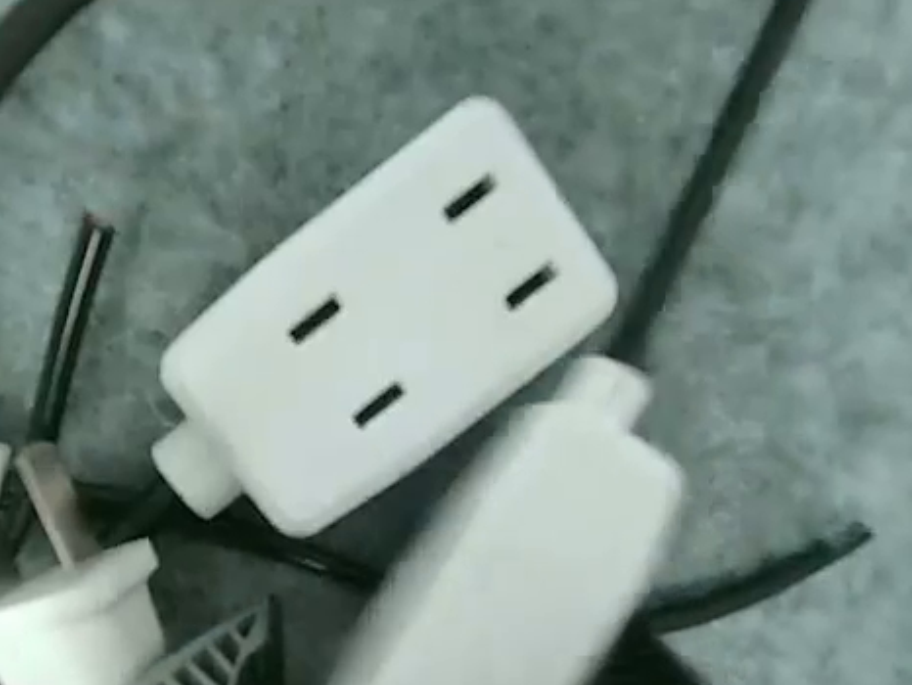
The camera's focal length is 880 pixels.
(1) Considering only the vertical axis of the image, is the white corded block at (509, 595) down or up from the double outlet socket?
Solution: Down
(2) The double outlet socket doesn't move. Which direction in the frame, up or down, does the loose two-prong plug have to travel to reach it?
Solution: Up
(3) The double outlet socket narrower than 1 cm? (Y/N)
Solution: N
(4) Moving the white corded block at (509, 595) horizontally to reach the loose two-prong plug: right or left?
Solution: Left
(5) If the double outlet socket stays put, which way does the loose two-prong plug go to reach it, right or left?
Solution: Right
